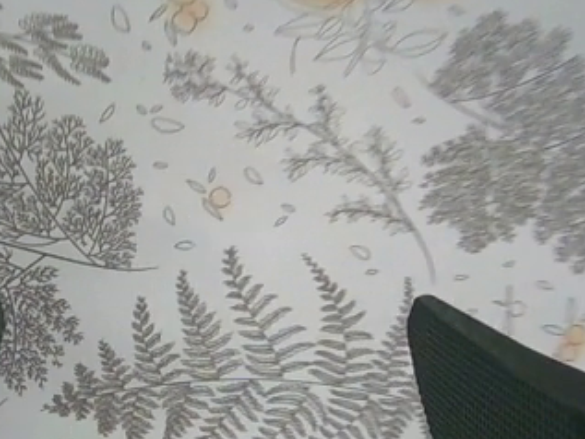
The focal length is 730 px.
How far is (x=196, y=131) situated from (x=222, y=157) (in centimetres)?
1.3

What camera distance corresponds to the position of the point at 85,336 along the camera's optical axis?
0.830 ft

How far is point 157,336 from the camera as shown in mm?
261

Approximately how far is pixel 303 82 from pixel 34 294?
121mm

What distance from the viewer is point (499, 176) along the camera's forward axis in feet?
0.952

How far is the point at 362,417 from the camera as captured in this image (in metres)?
0.291

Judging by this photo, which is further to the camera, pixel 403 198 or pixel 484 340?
pixel 403 198

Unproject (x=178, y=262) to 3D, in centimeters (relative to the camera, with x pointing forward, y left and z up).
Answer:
(25.8, 4.1, -1.6)

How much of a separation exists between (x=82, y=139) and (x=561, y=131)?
0.603 feet

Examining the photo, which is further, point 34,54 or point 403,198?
point 403,198

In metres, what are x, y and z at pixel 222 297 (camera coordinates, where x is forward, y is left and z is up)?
(0.266, 0.026, -0.029)

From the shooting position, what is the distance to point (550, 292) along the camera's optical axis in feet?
1.006

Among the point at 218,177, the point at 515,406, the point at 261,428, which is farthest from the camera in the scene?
the point at 261,428

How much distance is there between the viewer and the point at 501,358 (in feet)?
0.361

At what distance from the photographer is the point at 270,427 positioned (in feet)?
0.920

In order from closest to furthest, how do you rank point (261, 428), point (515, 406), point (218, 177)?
point (515, 406)
point (218, 177)
point (261, 428)

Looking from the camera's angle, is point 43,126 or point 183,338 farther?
point 183,338

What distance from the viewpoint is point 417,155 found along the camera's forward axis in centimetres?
27.9

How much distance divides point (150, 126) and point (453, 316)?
14.7 centimetres

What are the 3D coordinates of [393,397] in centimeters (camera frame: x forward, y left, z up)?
(29.4, -4.0, -7.1)

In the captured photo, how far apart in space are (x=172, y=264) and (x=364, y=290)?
75mm

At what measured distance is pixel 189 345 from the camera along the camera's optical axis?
265 mm

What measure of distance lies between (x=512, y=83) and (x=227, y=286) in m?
0.132
